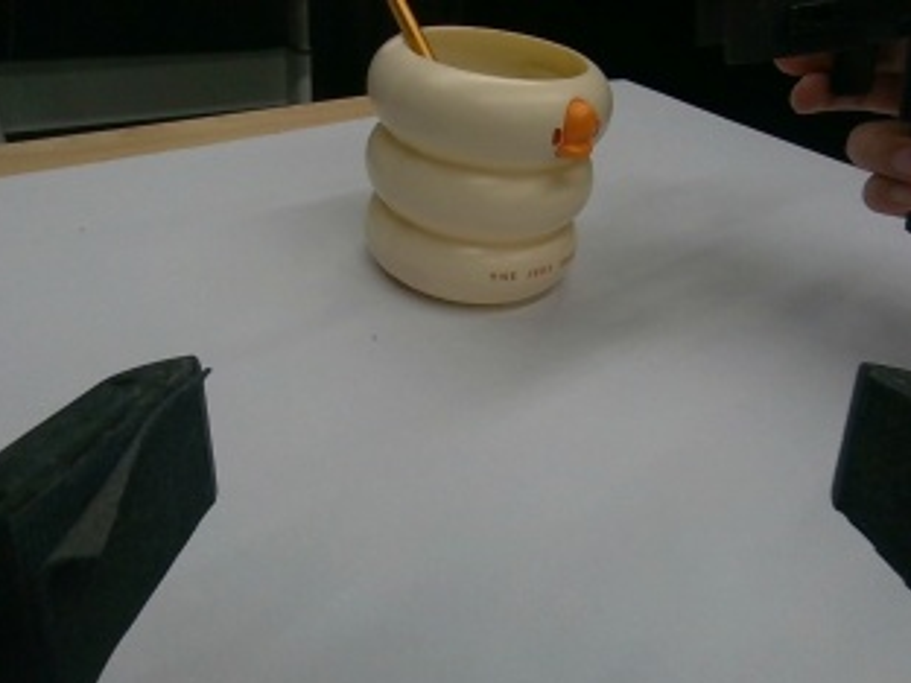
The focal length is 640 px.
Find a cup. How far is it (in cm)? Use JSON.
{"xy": [494, 112], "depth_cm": 23.2}
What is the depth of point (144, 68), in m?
1.531
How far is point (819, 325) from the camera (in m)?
0.317
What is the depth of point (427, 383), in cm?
24.7
